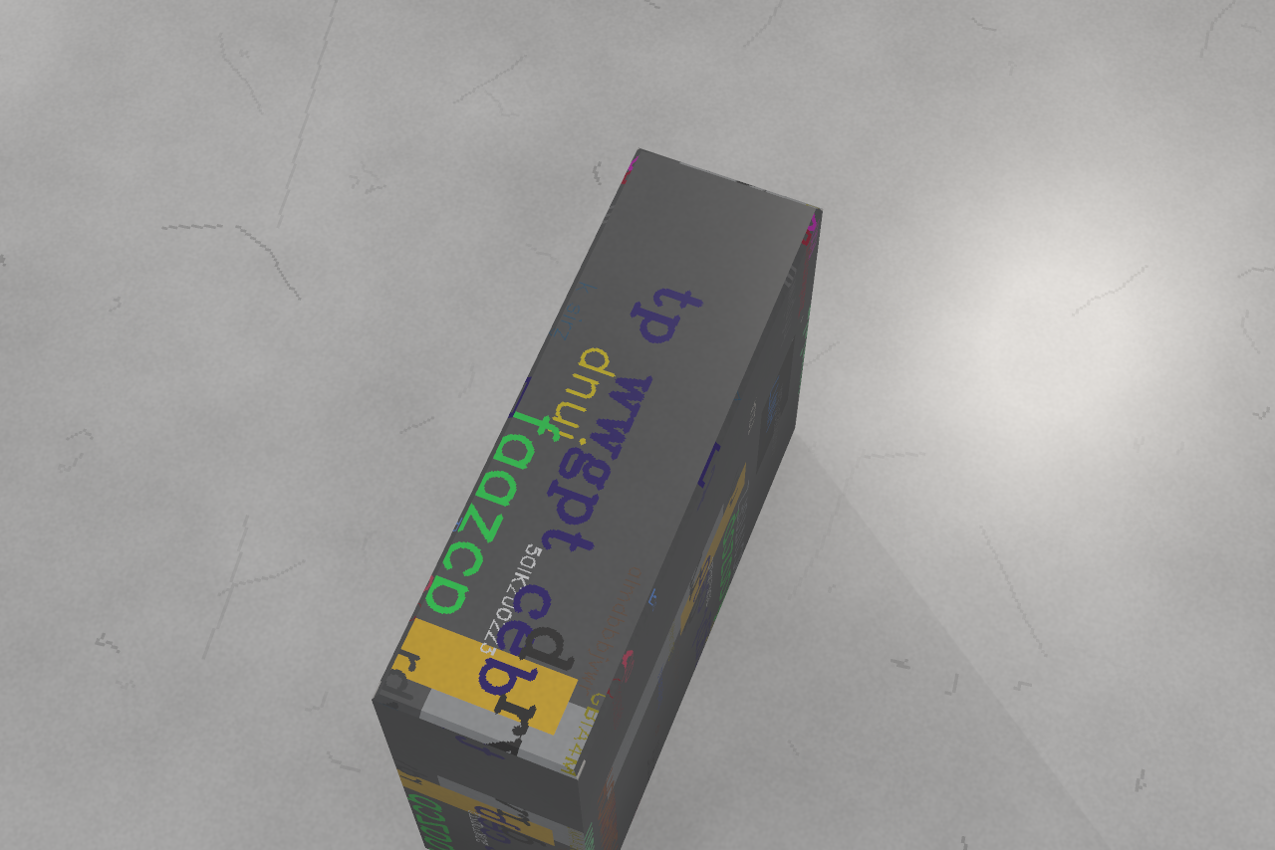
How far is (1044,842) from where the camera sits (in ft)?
1.059

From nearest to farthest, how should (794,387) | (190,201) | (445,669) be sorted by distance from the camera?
1. (445,669)
2. (794,387)
3. (190,201)

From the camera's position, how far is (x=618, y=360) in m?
0.282

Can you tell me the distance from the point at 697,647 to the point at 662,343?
0.064 metres

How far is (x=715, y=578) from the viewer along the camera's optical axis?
320mm

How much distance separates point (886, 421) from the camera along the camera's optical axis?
0.355 metres

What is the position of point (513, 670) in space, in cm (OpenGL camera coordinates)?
(-1.5, -3.1, -26.3)

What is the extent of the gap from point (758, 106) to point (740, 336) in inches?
4.37

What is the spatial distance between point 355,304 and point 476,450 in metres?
0.036

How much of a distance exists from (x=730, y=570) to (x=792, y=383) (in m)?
0.032

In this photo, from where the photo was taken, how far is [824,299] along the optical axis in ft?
1.202

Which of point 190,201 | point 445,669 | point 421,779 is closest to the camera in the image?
point 445,669

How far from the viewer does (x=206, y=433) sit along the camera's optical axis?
356 mm

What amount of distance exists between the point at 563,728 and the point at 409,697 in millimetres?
19

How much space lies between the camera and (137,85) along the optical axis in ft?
1.273

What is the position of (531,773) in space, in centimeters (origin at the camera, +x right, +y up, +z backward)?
(-1.3, -4.3, -26.3)

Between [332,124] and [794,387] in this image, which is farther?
[332,124]

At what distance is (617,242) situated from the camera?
291 millimetres

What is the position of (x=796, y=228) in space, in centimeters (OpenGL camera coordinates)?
(2.2, 2.7, -29.1)

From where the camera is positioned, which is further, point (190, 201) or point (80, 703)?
point (190, 201)

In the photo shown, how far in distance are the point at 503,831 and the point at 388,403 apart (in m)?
0.091

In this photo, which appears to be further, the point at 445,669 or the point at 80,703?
the point at 80,703

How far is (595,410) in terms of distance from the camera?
27.9 cm
